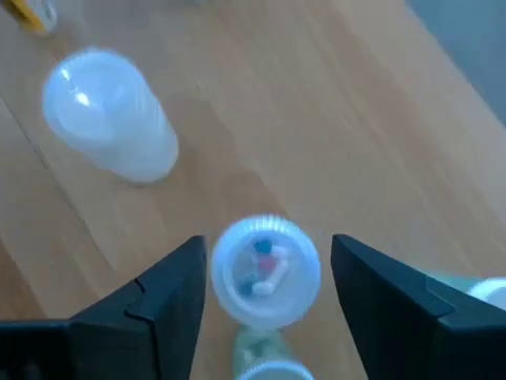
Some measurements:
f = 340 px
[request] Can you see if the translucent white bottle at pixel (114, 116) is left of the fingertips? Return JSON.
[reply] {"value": true}
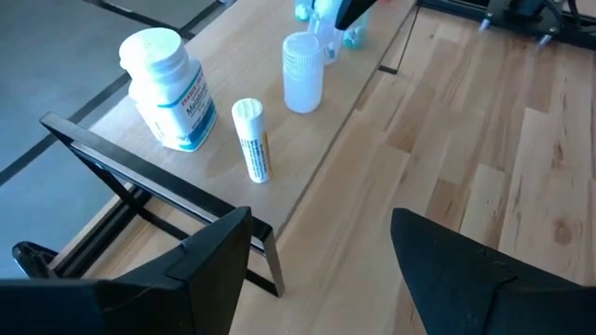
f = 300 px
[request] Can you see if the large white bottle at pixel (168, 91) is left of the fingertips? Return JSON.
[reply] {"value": true}
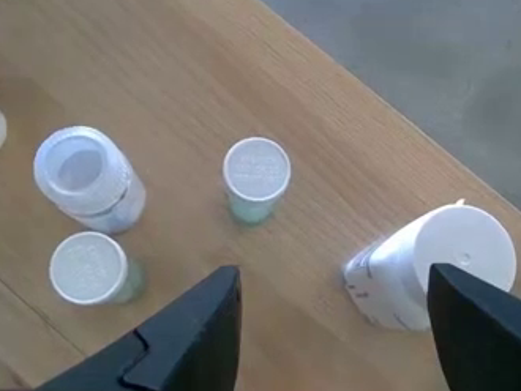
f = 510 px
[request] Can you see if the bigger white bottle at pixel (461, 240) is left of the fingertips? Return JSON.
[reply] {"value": false}
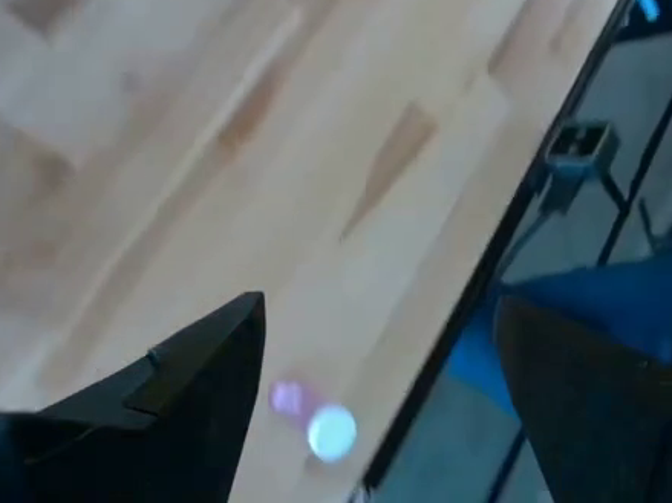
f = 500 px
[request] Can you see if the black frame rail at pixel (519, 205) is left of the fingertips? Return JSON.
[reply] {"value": false}
